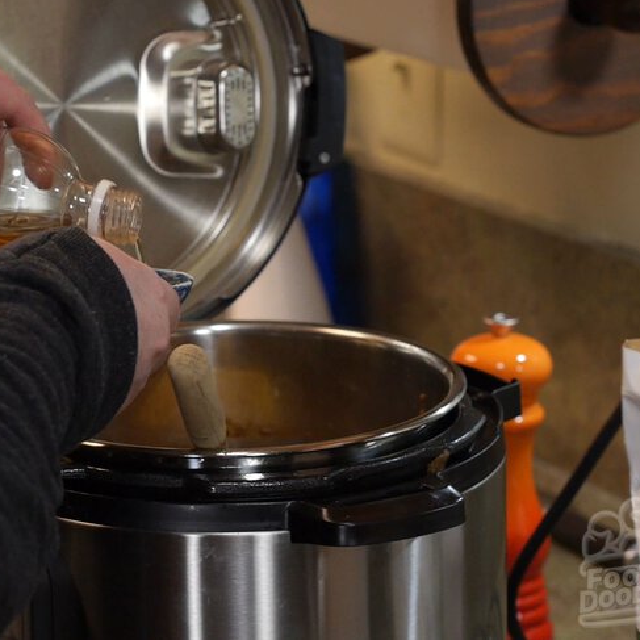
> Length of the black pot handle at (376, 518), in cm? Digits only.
9.1
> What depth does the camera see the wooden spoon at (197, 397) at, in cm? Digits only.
120.4
